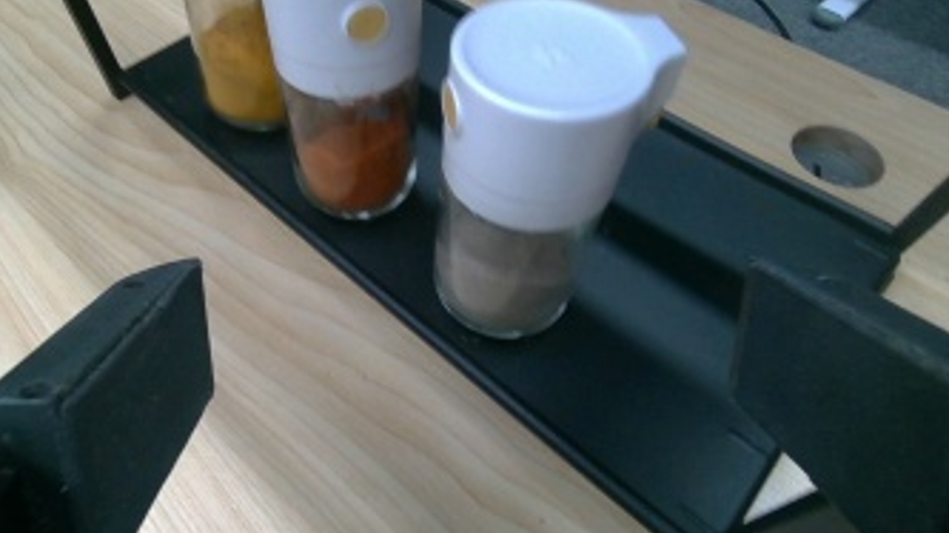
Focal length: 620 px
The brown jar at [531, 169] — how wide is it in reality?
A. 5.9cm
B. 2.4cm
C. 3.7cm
A.
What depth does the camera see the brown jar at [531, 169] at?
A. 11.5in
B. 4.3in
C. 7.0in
C.
